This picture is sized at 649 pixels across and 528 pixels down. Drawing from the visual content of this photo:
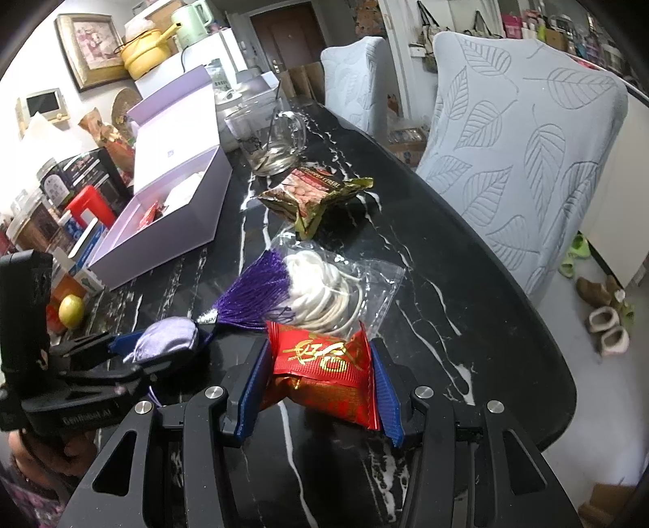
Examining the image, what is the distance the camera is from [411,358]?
0.456 feet

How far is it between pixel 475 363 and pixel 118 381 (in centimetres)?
21.5

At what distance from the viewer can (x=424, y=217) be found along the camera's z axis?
215mm

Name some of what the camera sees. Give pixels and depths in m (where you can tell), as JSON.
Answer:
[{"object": "sachet", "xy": [166, 337], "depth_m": 0.150}, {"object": "lemon", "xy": [71, 311]}]

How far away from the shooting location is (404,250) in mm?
194

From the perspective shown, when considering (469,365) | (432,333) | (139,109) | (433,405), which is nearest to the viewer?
(433,405)

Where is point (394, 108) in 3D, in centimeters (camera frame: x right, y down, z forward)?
(63.8, -143.5, 171.6)

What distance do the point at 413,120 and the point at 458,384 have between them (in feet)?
7.131

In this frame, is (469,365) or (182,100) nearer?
(469,365)

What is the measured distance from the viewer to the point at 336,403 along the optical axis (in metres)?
0.093

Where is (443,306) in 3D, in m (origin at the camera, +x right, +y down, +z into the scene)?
(0.084, 0.020, 0.154)

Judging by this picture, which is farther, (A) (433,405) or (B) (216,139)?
(B) (216,139)

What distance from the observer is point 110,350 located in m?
0.149

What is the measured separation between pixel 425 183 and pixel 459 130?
0.292 metres

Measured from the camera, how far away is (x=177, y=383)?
167 millimetres

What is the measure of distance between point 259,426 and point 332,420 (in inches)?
1.84

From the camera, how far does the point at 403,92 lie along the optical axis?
1504 millimetres

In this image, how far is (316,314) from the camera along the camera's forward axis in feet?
0.533
